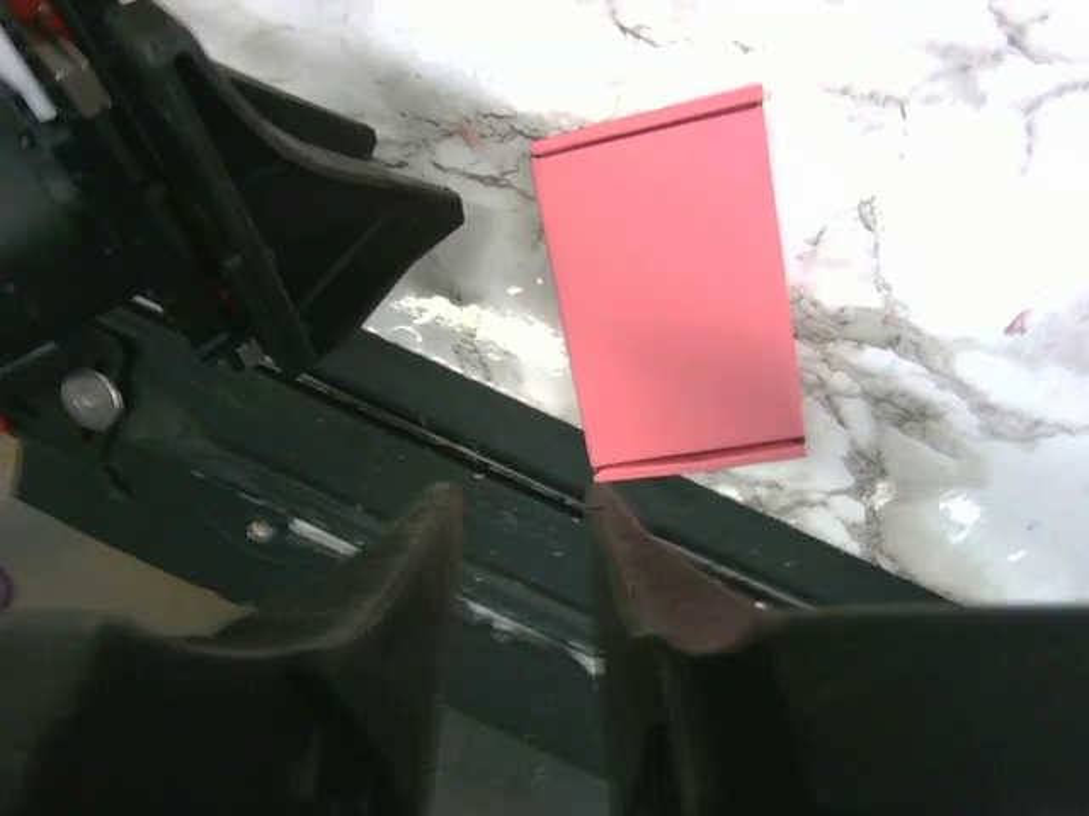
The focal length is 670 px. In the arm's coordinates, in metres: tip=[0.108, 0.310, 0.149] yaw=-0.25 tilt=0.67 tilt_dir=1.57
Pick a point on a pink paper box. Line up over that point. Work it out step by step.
Pink paper box: pixel (659, 220)
Going straight down, the gripper lands at: (589, 398)
Error right in the picture ≈ 0.025 m
Error up in the picture ≈ 0.065 m
Picture right, in the arm's axes = (cos(yaw), sin(yaw)) = (cos(-0.25), sin(-0.25)) = (0.969, -0.247)
Picture up, in the arm's axes = (-sin(yaw), cos(yaw)) = (0.247, 0.969)
Move = error right × picture right + error up × picture up = 0.025 × (0.969, -0.247) + 0.065 × (0.247, 0.969) = (0.040, 0.057) m
Goal = tip + move = (0.108, 0.310) + (0.040, 0.057) = (0.148, 0.367) m
Length of the move = √(0.040² + 0.057²) = 0.070 m
Already lined up (within 0.02 m)? 0.070 ≥ 0.02, so no
